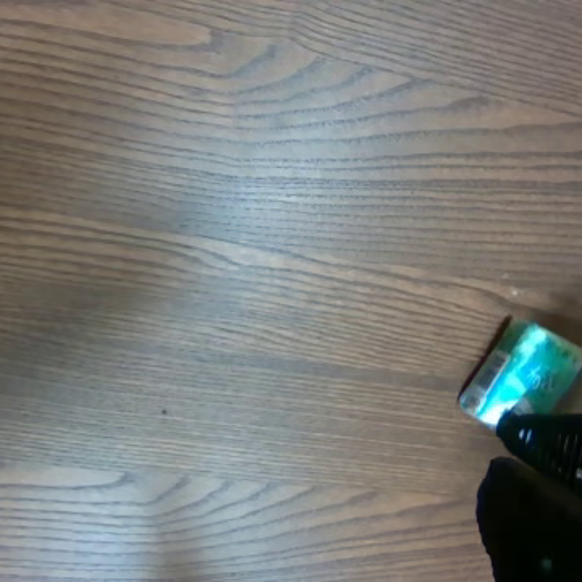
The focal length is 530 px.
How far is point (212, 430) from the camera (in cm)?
35.4
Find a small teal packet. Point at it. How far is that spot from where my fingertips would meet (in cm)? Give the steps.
Where the fingertips would meet: at (224, 478), depth ≈ 9.5 cm
Small teal packet: at (524, 377), depth ≈ 35.7 cm
Ahead = object depth − fingertip depth = 35.7 − 9.5 = 26.2 cm
Right of the fingertips ≈ 20.2 cm
Down from the fingertips ≈ 2.4 cm
Straight-line distance = √(ahead² + right² + down²) = √(26.2² + 20.2² + 2.4²) = 33.2 cm
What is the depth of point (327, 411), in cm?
36.5
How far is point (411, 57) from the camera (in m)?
0.328
